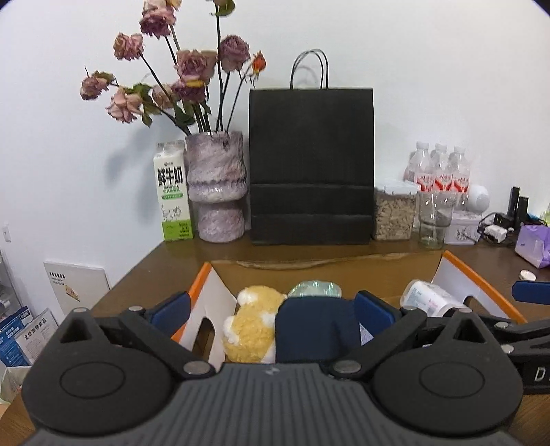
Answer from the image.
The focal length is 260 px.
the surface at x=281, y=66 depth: 20.6 in
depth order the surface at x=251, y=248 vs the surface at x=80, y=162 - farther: the surface at x=80, y=162
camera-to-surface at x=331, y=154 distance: 19.0 in
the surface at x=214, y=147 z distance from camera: 19.1 in
